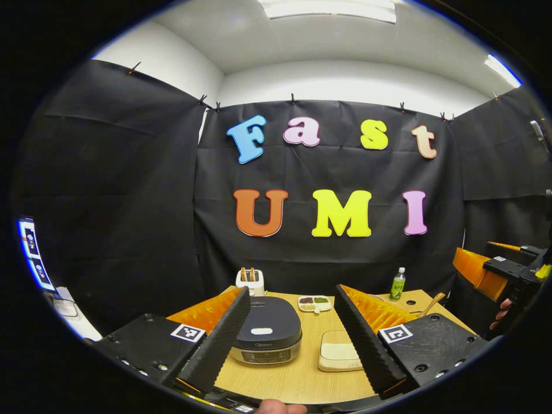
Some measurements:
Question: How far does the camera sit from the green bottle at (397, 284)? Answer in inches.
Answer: About 23.8 in from the camera.

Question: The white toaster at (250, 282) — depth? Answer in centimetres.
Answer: The white toaster at (250, 282) sits about 67.6 cm away.

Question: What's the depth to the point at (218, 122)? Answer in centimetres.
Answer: Close to 114.5 cm.

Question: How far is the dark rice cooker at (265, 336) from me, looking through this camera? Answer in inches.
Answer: The camera is 11.5 in from the dark rice cooker at (265, 336).

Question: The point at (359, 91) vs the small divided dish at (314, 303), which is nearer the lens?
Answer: The small divided dish at (314, 303) is nearer the lens.

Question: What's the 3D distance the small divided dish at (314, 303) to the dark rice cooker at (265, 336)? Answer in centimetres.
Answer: About 48.5 cm apart.

